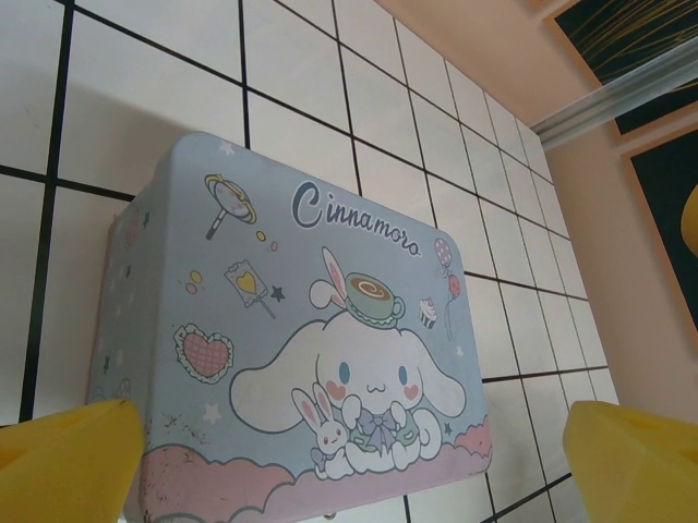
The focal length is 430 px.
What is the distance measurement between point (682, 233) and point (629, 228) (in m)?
0.07

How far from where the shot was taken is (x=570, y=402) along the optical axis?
491 millimetres

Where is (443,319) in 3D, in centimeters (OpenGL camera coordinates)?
(5.0, -2.9, -22.2)

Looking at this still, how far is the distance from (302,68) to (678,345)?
641 millimetres

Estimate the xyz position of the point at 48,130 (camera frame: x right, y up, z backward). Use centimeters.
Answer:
(-13.1, 5.9, -18.8)

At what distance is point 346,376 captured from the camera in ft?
0.54

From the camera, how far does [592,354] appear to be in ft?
1.94

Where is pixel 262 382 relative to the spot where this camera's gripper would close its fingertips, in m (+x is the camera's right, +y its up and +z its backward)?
(-0.029, -0.004, -0.045)

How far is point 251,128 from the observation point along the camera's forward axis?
0.28 metres

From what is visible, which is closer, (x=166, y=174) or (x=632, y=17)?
(x=166, y=174)

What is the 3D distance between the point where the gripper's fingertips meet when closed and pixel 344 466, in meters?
0.07

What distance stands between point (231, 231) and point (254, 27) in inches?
8.91

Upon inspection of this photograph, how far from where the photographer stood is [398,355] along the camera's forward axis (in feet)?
0.62

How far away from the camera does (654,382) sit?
0.62m

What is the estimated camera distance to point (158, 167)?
0.490 feet

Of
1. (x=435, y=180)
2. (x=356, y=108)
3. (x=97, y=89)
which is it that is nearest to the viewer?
(x=97, y=89)

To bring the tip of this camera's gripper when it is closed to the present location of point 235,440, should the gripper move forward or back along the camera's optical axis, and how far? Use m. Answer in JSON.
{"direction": "forward", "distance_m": 0.033}

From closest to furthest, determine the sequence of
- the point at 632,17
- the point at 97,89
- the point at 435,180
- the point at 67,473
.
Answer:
1. the point at 67,473
2. the point at 97,89
3. the point at 435,180
4. the point at 632,17

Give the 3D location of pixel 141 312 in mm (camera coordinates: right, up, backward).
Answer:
(-64, -15, -134)

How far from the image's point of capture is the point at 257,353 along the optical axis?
0.14 meters

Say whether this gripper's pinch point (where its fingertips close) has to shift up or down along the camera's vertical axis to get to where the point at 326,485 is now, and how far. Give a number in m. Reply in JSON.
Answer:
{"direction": "down", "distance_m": 0.040}

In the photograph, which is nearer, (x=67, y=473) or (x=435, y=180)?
(x=67, y=473)

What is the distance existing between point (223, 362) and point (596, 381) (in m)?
0.59

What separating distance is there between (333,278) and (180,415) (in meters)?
0.08

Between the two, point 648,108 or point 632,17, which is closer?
point 632,17

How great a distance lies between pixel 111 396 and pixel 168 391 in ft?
0.13

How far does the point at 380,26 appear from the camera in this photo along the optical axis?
449 millimetres
